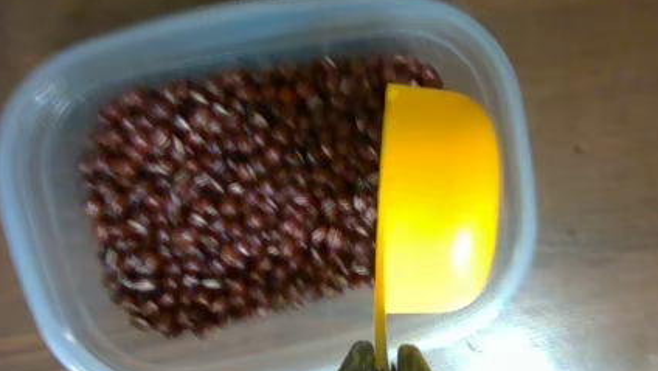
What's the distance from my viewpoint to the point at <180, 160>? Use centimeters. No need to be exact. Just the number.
18
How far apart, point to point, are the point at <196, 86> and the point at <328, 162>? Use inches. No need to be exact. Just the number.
2
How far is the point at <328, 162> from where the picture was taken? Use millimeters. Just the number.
190
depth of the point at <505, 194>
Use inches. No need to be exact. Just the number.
7
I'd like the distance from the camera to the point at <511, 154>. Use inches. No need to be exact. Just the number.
6
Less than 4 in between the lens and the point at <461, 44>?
no
